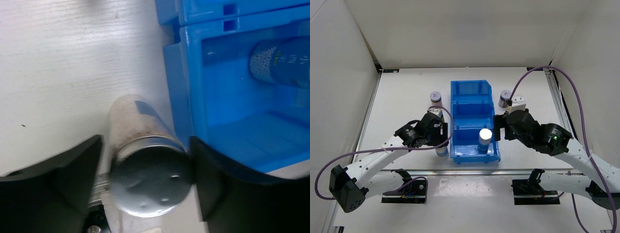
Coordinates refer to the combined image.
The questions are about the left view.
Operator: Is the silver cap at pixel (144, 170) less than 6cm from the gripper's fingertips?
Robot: Yes.
